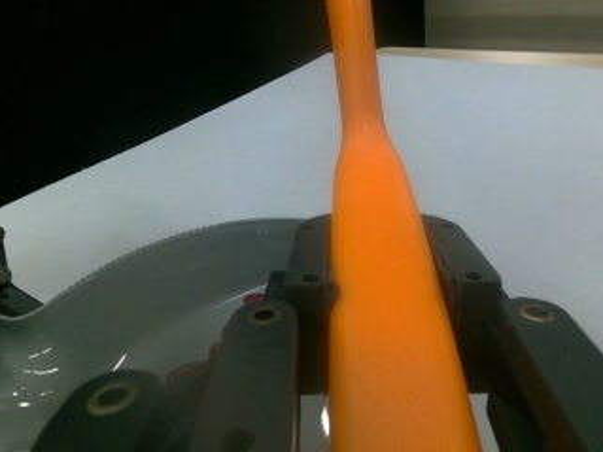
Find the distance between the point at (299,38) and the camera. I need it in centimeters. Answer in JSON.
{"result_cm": 90.7}
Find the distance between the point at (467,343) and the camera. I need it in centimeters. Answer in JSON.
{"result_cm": 7.7}
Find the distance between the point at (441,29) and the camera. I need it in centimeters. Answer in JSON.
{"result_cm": 141.7}
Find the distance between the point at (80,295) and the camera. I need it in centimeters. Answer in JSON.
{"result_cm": 17.9}
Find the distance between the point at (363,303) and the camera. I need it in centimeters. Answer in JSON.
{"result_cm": 7.9}
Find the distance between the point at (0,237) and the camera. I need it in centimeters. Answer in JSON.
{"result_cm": 20.1}
